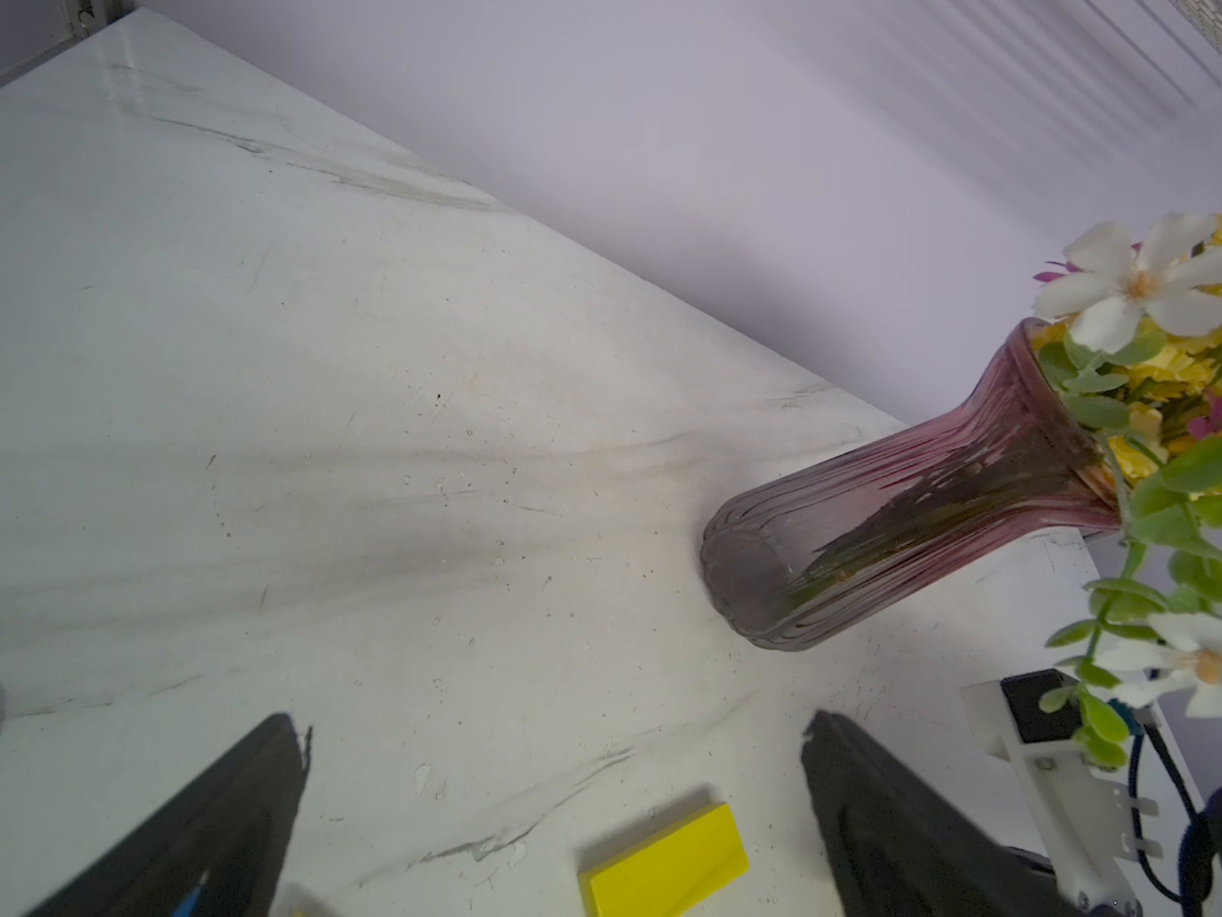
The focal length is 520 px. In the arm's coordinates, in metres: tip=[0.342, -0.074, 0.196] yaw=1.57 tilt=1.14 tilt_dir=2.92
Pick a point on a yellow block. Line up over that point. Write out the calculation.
Yellow block: at (658, 880)
Going straight down, the gripper lands at: (389, 803)
Offset right in the picture ~ 0.137 m
Offset up in the picture ~ -0.029 m
Picture right, in the arm's axes = (cos(yaw), sin(yaw)) = (cos(1.57), sin(1.57)) = (0.001, 1.000)
Picture up, in the arm's axes = (-sin(yaw), cos(yaw)) = (-1.000, 0.001)
Move = offset right * picture right + offset up * picture up = 0.137 * (0.001, 1.000) + (-0.029) * (-1.000, 0.001) = (0.029, 0.137) m
Target = tip + move = (0.342, -0.074) + (0.029, 0.137) = (0.371, 0.063) m
Distance to move = sqrt(0.029**2 + 0.137**2) = 0.140 m
Already lined up (within 0.02 m)? 0.140 >= 0.02, so no
